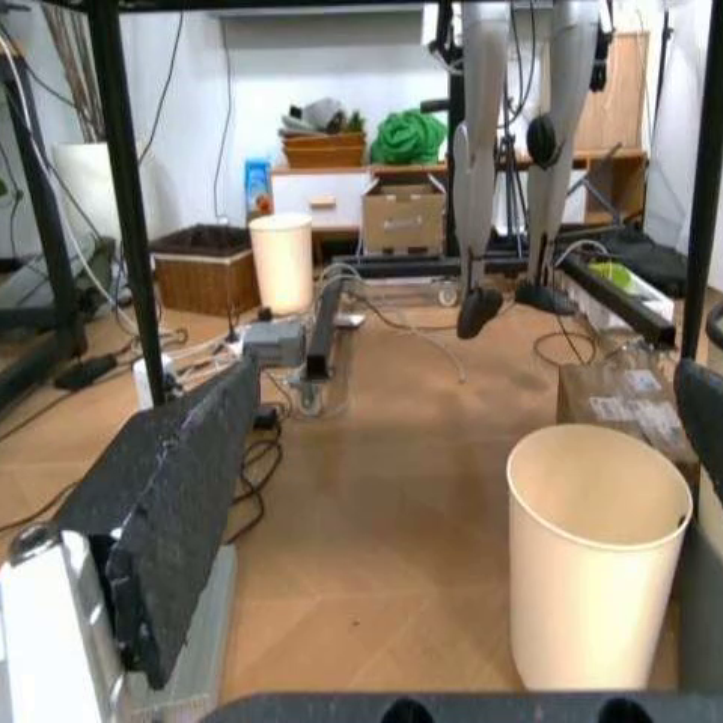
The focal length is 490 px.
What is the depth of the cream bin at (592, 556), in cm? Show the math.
Physical span ≈ 19.8 cm
Opposite edges: (509, 558), (678, 555)
Span in the image = √((678 − 509)² + (558 − 555)²) = 169 px
Distance = focal length × physical span / span in the image = 490 × 19.8 / 169 = 57.4 cm
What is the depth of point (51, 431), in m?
1.286
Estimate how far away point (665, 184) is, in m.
2.197
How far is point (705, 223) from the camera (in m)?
0.987
